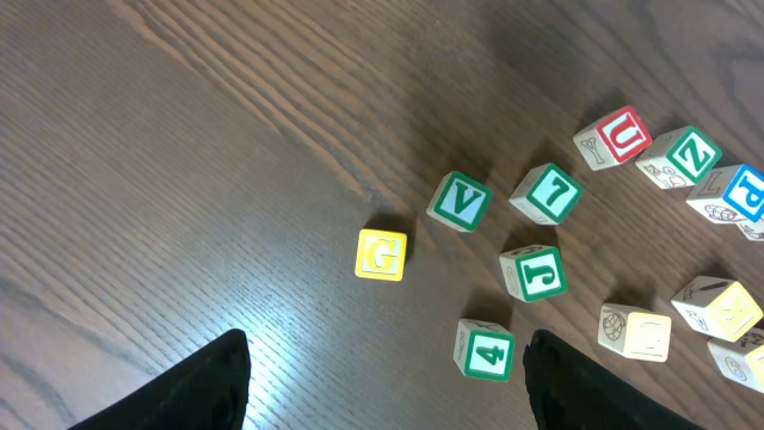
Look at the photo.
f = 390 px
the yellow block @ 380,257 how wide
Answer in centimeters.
~3.0 cm
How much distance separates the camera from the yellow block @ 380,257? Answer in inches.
~9.7 in
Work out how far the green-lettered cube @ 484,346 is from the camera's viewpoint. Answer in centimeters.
~24.8 cm
